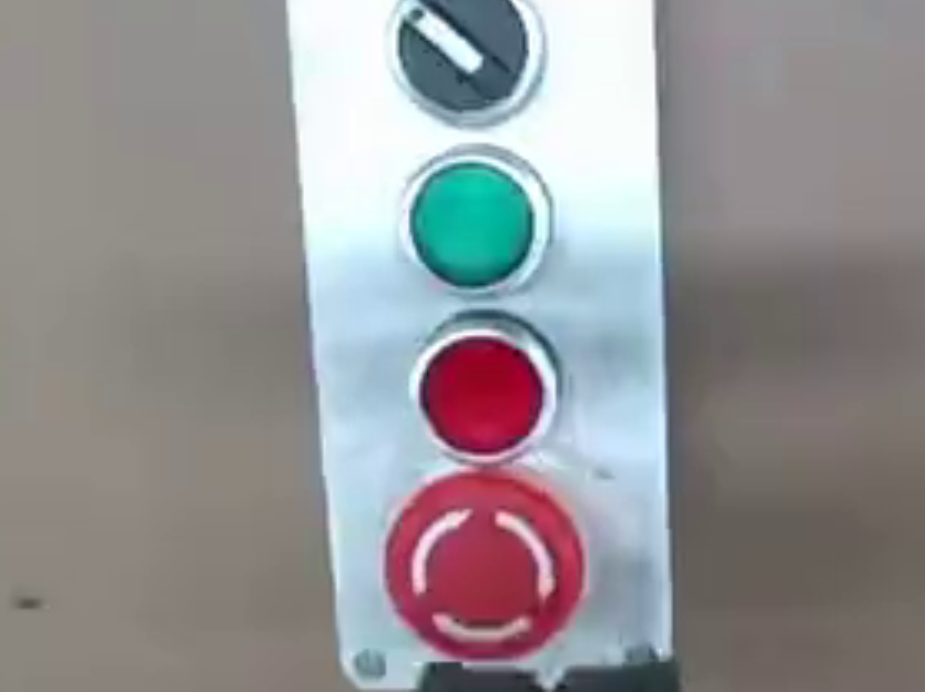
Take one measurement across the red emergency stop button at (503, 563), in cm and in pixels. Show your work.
Physical size ≈ 3.8 cm
Endpoints: (384, 563), (583, 563)
Size in the image = 583 − 384 = 199 px
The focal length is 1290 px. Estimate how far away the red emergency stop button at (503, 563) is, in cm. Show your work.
Distance = focal length × physical size / size in the image = 1290 × 3.8 / 199 = 24.6 cm
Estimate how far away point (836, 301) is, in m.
0.324
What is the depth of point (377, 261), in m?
0.253
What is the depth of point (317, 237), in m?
0.253
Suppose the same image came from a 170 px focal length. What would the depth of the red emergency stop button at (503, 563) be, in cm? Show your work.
Distance = focal length × physical size / size in the image = 170 × 3.8 / 199 = 3.2 cm
